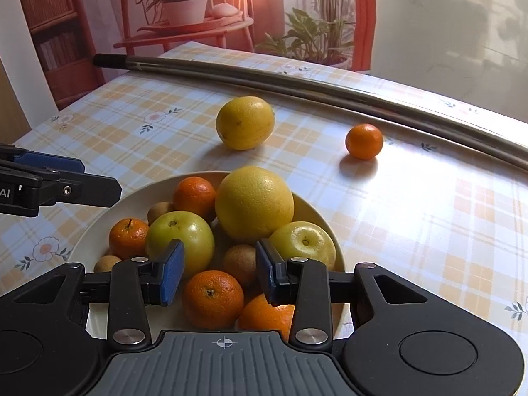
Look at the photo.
For grasp planning, which is the physically smaller object: the loose yellow citrus at 244,122 or the loose small tangerine?
The loose small tangerine.
Compared with the large yellow citrus at 254,203, is the loose small tangerine further right or left in the photo?
Right.
Keeping the loose small tangerine where it is, which way must the loose yellow citrus at 244,122 be moved to reach it, right or left?
Right.
Image-space vertical direction needed to move the loose small tangerine onto the large yellow citrus at 254,203: up or down?
Down.
Which vertical direction in the image is the large yellow citrus at 254,203 from the loose yellow citrus at 244,122? Answer up or down.
Down.
